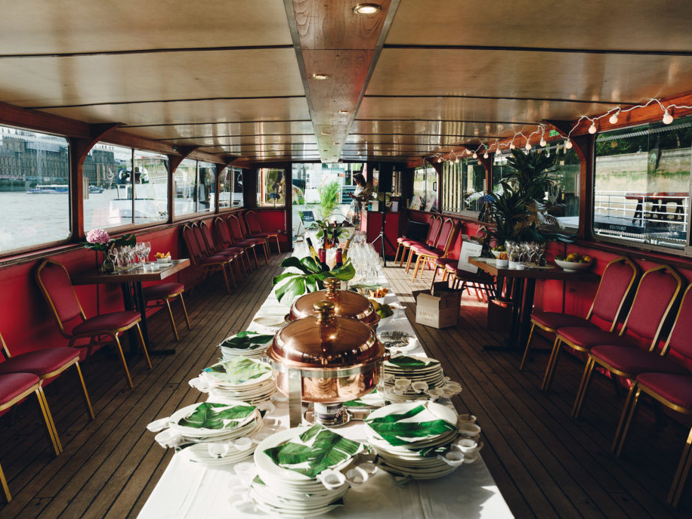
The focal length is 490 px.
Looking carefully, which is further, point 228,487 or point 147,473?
point 147,473

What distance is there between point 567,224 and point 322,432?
5195mm

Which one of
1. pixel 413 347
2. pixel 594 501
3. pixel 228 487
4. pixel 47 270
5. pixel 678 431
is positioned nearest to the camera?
pixel 228 487

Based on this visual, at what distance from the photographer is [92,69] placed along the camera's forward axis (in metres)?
2.80

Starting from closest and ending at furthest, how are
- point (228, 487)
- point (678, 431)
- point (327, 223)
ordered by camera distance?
point (228, 487), point (678, 431), point (327, 223)

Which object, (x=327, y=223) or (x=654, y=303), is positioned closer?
(x=654, y=303)

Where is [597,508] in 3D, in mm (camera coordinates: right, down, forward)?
(1323, 1314, 2614)

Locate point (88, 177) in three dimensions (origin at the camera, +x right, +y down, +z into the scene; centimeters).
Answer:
(-290, -92, 542)

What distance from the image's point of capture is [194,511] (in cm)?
118

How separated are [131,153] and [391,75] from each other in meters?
4.84

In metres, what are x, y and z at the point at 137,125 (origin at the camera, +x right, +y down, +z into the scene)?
(-2.31, -1.49, 5.36)

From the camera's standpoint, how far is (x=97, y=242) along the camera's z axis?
4487 millimetres

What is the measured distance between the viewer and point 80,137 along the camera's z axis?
5.02m

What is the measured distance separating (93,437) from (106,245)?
2.05 m

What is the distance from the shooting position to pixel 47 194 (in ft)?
15.5

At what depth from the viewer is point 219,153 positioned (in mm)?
9923

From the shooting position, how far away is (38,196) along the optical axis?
459 cm

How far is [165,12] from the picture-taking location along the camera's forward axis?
75.5 inches

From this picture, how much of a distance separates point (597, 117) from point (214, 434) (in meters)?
4.94

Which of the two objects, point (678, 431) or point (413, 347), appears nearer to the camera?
point (413, 347)

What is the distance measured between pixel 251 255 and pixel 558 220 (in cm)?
813

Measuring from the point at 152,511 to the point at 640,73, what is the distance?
339 centimetres

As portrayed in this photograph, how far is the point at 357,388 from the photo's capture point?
53.2 inches
